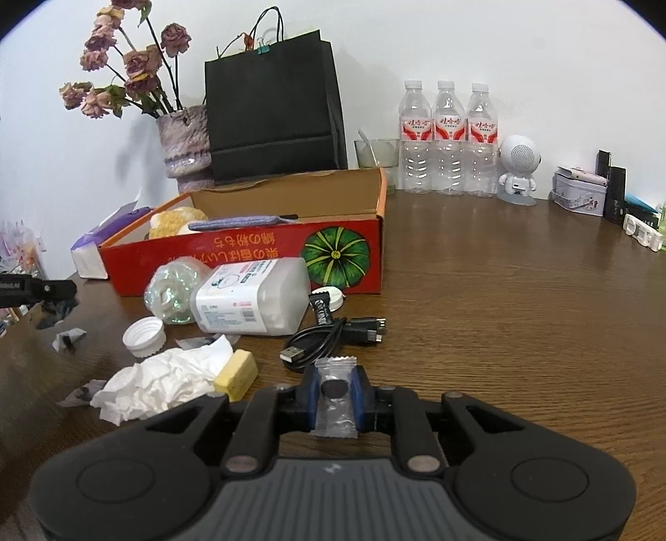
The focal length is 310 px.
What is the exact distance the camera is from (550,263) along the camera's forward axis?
29.1cm

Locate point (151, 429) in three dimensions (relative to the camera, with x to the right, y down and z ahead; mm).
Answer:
(-47, 33, 64)

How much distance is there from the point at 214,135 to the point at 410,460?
62.8 cm

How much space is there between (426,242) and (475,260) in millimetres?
69

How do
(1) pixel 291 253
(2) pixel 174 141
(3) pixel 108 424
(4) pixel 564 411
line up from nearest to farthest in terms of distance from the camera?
(4) pixel 564 411
(3) pixel 108 424
(1) pixel 291 253
(2) pixel 174 141

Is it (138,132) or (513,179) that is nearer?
(513,179)

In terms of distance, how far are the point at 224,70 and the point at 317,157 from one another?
0.877 ft

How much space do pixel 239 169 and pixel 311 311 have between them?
41.6 centimetres

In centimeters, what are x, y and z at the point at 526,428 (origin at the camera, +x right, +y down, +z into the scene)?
(4.8, 3.2, 6.2)

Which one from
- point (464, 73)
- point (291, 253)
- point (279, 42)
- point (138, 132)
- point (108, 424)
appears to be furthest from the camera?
point (138, 132)

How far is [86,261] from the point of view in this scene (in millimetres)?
374

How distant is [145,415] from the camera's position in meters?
0.14

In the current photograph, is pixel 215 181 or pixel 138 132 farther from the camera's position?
pixel 138 132

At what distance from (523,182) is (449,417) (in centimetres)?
57.3

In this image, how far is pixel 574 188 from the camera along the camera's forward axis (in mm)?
428

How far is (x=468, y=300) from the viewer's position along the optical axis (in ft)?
0.82

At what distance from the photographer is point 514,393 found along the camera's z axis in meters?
0.16

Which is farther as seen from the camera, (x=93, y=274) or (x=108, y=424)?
(x=93, y=274)

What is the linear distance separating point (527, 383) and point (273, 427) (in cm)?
17.1

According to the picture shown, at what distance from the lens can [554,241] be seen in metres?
0.34

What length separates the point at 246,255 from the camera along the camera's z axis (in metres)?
0.27

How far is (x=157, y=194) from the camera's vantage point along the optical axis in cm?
75.2

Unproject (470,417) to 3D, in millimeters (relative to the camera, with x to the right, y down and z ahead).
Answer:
(36, 31, 72)
